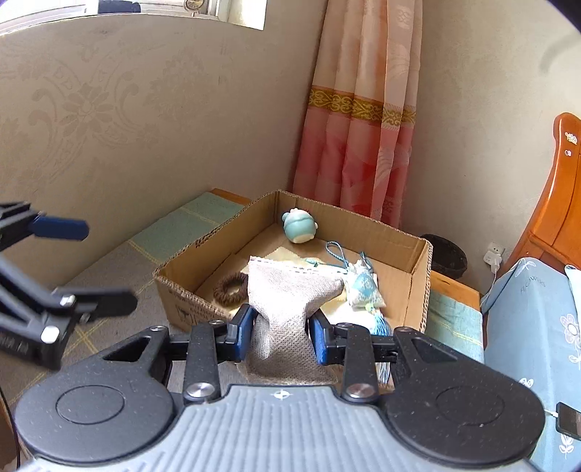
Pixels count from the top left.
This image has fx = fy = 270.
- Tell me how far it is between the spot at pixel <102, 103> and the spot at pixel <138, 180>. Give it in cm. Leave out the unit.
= 14.8
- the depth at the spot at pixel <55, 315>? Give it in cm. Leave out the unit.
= 9.3
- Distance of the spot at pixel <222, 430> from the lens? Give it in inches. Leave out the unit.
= 1.7
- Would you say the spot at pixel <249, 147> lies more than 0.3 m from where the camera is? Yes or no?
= Yes
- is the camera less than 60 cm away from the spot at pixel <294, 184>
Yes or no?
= No
